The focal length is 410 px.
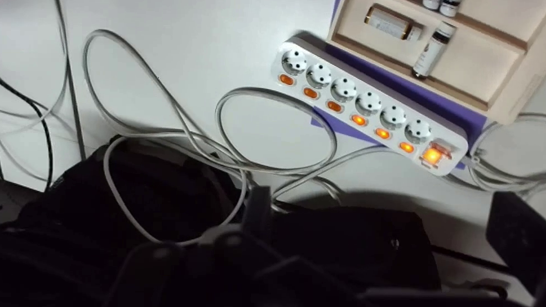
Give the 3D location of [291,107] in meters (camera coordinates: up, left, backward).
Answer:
(0.078, -0.032, -0.687)

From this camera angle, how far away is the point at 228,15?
0.652 meters

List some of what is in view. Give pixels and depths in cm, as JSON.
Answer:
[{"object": "bottle", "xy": [433, 49], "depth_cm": 54.5}]

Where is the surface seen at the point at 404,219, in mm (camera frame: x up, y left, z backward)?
(-112, -223, -671)

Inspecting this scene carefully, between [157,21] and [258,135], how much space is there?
0.836ft

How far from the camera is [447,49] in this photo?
1.823 ft

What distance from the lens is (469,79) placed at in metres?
0.563

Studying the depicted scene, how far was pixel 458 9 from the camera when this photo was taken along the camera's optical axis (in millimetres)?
528

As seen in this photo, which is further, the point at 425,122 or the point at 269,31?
the point at 269,31

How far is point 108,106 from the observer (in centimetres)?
82.5

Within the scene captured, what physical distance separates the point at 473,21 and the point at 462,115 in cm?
13.6

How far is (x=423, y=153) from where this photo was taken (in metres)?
0.601

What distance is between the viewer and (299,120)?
69.5 centimetres

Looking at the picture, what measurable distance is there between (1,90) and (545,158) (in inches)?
40.69

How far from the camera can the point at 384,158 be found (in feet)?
2.196

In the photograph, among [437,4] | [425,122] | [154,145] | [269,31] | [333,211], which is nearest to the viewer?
[437,4]

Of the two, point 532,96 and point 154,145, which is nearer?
point 532,96

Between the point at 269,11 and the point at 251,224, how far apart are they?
1.812 ft
